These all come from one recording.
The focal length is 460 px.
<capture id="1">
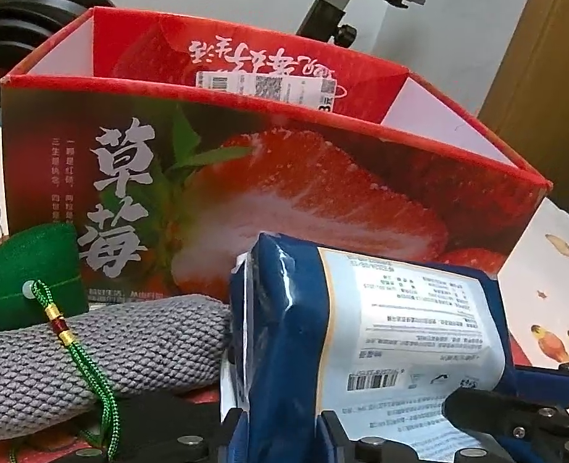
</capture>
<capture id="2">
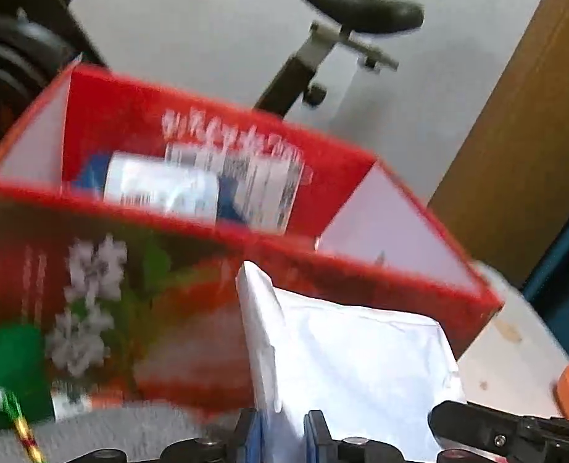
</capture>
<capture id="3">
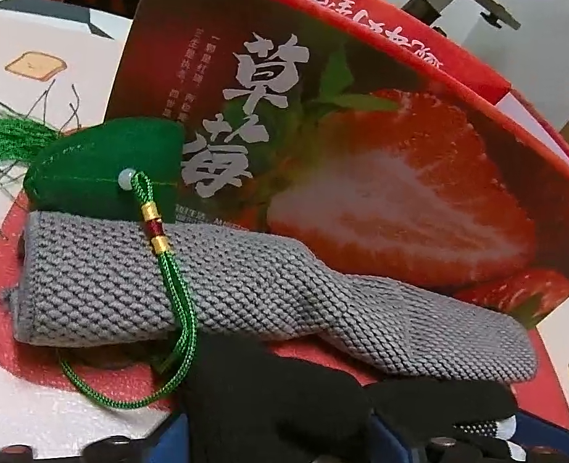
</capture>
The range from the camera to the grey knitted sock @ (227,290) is 16.6 cm.
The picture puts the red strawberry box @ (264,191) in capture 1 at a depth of 22.6 cm.
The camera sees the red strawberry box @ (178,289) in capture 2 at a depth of 21.3 cm.
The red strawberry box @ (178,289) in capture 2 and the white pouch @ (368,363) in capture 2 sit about 9.5 cm from each other.
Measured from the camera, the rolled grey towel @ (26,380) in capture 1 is 14.9 cm away.
